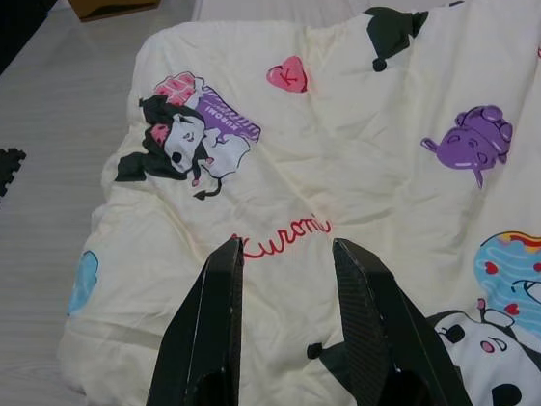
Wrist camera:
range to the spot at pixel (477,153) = 47.8 cm
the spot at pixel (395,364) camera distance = 7.0 cm
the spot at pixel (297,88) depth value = 59.6 cm
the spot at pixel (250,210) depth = 47.9 cm
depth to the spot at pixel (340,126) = 54.7 cm
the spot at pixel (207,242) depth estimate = 46.3 cm
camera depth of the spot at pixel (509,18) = 58.6 cm
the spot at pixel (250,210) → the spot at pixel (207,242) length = 6.3 cm
